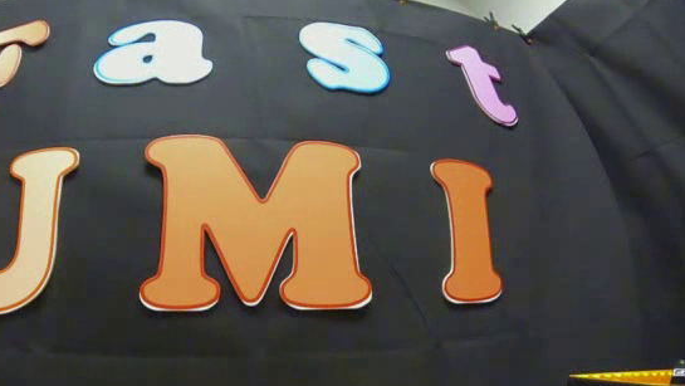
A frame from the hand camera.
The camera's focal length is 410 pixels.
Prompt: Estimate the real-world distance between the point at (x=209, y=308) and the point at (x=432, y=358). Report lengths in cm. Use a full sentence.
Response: Measured in 3D, the distance from the point at (x=209, y=308) to the point at (x=432, y=358) is 29.6 centimeters.

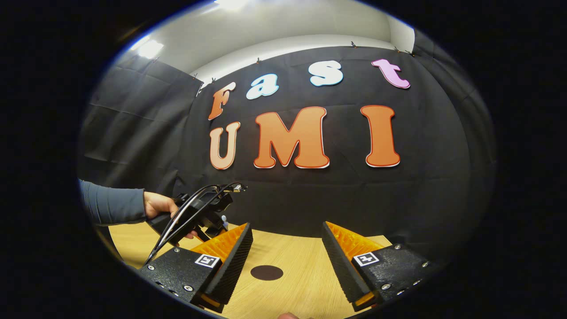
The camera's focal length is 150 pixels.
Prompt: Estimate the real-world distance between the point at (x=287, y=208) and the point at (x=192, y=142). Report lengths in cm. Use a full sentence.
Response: Measured in 3D, the distance from the point at (x=287, y=208) to the point at (x=192, y=142) is 87.9 centimeters.

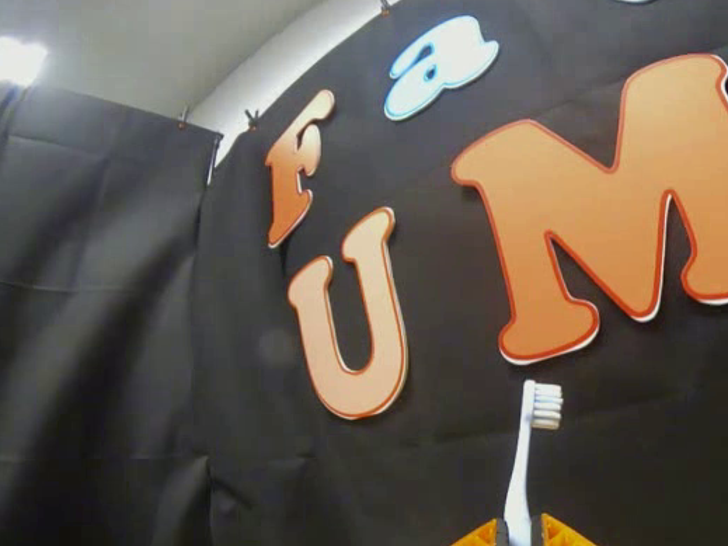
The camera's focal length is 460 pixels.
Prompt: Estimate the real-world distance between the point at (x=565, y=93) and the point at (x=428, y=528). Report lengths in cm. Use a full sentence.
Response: Measured in 3D, the distance from the point at (x=565, y=93) to the point at (x=428, y=528) is 65.2 centimeters.

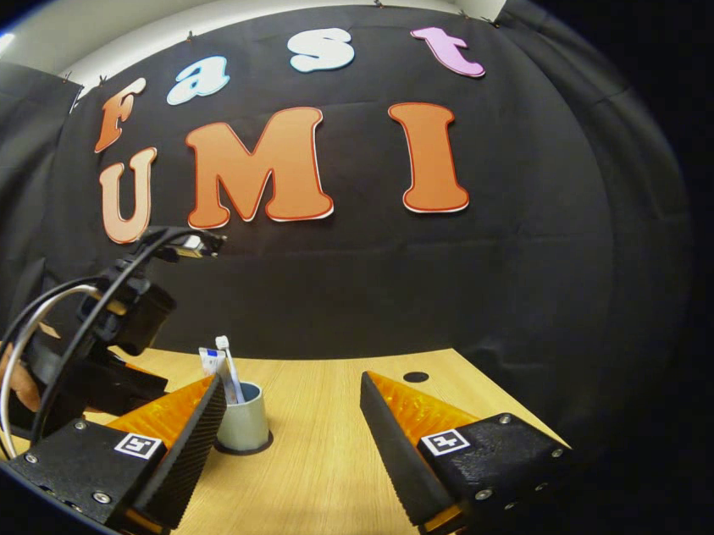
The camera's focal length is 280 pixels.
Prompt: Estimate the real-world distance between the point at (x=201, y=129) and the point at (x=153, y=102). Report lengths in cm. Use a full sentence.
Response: Measured in 3D, the distance from the point at (x=201, y=129) to the point at (x=153, y=102) is 29.1 centimeters.

